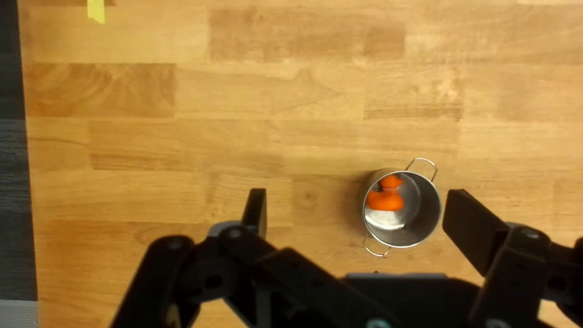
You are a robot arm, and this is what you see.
| sensor-to-pot at (427,214) distance (m) | 0.44 |
| front-most of the spot at (380,298), the spot at (452,64) | spot at (380,298) |
| depth to the spot at (252,82) (m) | 0.47 |
| distance camera to the spot at (402,206) (m) | 0.46 |
| the spot at (78,102) depth value (m) | 0.49 |
| the spot at (69,72) camera distance (m) | 0.49 |
